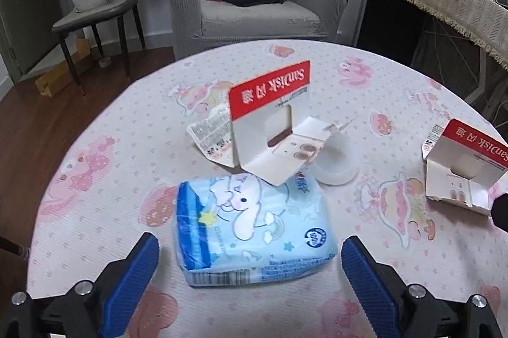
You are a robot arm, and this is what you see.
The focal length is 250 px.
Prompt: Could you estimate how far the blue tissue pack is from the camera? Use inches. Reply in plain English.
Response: The blue tissue pack sits 4.7 inches from the camera.

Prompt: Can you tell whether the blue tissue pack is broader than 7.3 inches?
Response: No.

